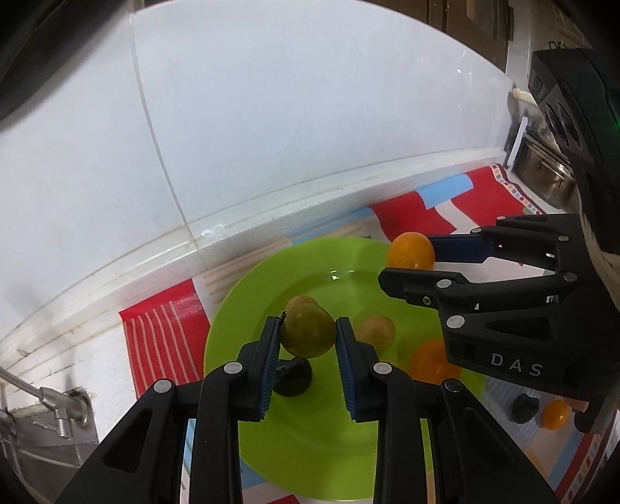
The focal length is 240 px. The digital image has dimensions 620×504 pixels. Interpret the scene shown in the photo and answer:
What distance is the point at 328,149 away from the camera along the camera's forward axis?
0.207m

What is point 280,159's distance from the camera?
0.190m

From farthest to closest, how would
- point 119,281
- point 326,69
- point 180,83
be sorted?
point 119,281, point 326,69, point 180,83

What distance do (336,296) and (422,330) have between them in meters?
0.080

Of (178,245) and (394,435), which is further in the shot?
(178,245)

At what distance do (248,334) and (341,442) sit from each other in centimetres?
10.4

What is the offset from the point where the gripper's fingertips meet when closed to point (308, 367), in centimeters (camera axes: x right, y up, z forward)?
(0.1, -3.3, 1.4)

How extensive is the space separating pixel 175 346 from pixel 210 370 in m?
0.045

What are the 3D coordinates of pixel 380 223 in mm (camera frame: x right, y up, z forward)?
(82, 45, 256)

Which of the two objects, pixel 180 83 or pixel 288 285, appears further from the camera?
pixel 288 285

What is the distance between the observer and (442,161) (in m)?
0.297

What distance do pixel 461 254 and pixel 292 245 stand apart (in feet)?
0.472

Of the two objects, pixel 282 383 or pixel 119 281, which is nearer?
pixel 282 383

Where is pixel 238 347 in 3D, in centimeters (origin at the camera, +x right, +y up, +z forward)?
(-5.1, -6.2, 16.3)

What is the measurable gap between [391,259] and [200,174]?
0.152 metres

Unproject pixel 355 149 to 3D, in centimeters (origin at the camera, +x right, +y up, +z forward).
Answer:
(5.0, 11.7, 22.1)

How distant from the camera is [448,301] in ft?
0.273

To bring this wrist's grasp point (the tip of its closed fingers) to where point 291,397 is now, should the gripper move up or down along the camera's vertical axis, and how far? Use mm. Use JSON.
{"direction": "down", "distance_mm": 59}

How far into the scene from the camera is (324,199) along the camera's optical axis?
0.763 feet

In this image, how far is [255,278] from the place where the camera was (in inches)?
7.75

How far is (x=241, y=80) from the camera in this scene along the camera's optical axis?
4.92 inches

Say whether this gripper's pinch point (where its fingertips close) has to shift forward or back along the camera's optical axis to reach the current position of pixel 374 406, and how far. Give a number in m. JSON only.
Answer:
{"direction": "back", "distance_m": 0.066}

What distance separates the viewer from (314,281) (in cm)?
20.7

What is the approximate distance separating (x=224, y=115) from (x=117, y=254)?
146 millimetres

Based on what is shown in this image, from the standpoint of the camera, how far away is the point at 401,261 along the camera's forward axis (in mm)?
136

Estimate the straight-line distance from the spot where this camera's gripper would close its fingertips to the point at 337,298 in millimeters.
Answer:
74

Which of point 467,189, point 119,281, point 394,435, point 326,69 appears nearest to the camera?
point 394,435
